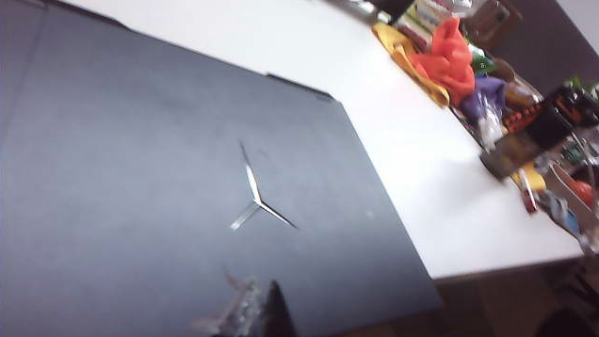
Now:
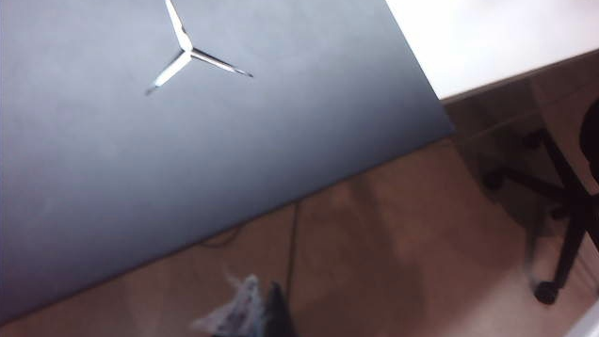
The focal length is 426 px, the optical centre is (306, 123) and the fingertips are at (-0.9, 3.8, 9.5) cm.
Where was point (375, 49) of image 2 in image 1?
[381, 224]
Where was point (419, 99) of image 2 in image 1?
[415, 270]
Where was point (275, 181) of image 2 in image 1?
[313, 316]
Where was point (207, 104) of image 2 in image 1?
[269, 244]
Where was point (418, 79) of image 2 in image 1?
[413, 254]
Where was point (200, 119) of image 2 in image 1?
[264, 254]
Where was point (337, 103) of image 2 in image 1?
[356, 261]
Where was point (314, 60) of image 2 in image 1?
[340, 225]
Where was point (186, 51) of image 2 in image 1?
[257, 202]
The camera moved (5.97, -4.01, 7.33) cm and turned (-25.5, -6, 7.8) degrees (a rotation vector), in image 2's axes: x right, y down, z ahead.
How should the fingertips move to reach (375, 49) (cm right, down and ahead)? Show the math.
In image 1: (381, 224)
Lens distortion: small
Without the rotation = (381, 224) rotated by (25.5, 6, -7.8) degrees = (429, 17)
Parallax in x = 429 - 375 = 54 px
Pixels from centre = 429 - 306 = 123 px
Depth = (focal length · move right - pixels from centre · move ahead) / parallax = (426 · 5.97 - 123 · 7.33) / 54 = (2543.22 - 901.59) / 54 = 1641.63 / 54 = 30.4 cm
Right of the camera = (x - centre x) · depth / focal length = (375 - 306) · 30.4 / 426 = 4.9 cm
Down from the camera = (y - centre y) · depth / focal length = (49 - 123) · 30.4 / 426 = -5.3 cm
Offset = (right, down, depth) - fingertips = (4.9, -5.3, 30.4) - (-0.9, 3.8, 9.5) = (5.8, -9.1, 20.9) cm
If I closed now, would that point be between the fingertips? no
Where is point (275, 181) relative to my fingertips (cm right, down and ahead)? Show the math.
In image 1: (313, 316)
Lens distortion: small
Without the rotation = (313, 316) rotated by (25.5, 6, -7.8) degrees = (368, 110)
Parallax in x = 368 - 275 = 93 px
Pixels from centre = 368 - 306 = 62 px
Depth = (focal length · move right - pixels from centre · move ahead) / parallax = (426 · 5.97 - 62 · 7.33) / 93 = (2543.22 - 454.46) / 93 = 2088.76 / 93 = 22.5 cm
Right of the camera = (x - centre x) · depth / focal length = (275 - 306) · 22.5 / 426 = -1.6 cm
Down from the camera = (y - centre y) · depth / focal length = (181 - 123) · 22.5 / 426 = 3.1 cm
Offset = (right, down, depth) - fingertips = (-1.6, 3.1, 22.5) - (-0.9, 3.8, 9.5) = (-0.7, -0.7, 13.0) cm
If I closed now, would that point be between the fingertips? no
